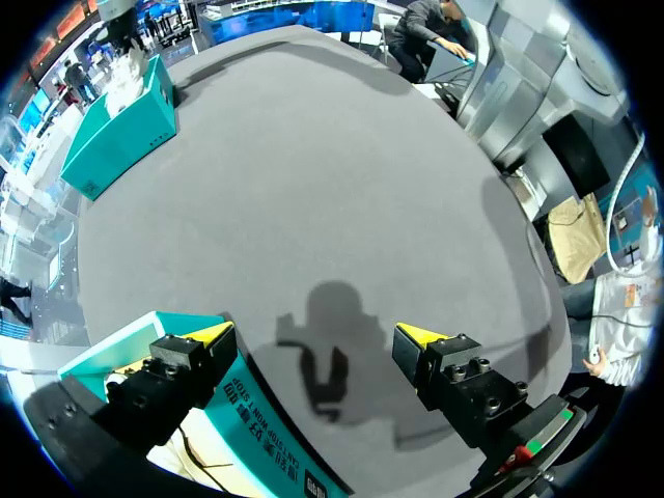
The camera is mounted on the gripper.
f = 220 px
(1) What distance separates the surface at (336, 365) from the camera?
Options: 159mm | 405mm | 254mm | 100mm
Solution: 254mm
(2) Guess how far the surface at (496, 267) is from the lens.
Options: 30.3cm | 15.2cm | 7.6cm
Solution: 30.3cm
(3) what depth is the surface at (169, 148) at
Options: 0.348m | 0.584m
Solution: 0.348m
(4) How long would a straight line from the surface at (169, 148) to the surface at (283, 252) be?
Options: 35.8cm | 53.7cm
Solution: 35.8cm
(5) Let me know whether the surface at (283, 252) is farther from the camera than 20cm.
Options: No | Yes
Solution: Yes
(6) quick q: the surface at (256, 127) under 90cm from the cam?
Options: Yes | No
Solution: Yes
